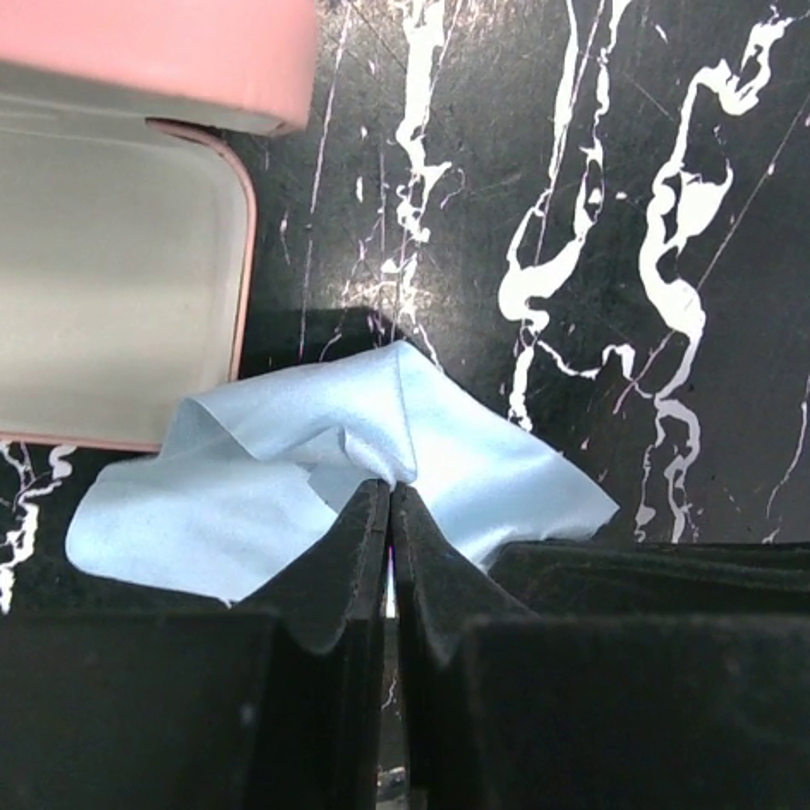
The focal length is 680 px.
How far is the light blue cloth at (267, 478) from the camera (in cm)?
17.8
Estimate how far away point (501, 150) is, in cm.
15.7
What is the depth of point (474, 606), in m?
0.080
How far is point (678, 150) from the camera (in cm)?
16.8
